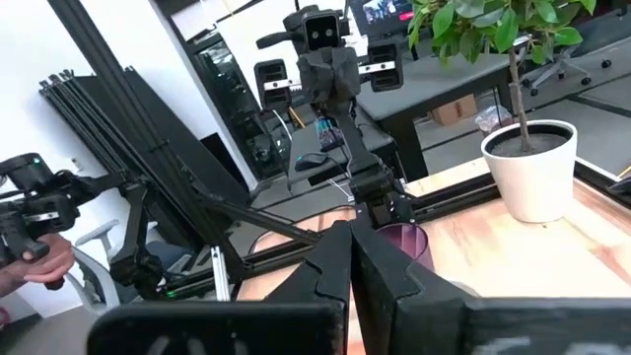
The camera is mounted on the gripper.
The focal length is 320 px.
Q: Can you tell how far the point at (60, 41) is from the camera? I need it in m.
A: 2.739 metres
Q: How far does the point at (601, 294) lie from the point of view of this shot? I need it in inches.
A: 15.6 inches
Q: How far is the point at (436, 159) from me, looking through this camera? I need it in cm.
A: 277.1 centimetres
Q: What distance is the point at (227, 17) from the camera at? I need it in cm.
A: 315.8 centimetres
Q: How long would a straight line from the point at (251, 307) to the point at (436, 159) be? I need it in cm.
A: 292.3 centimetres
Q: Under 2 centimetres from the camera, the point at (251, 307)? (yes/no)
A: No
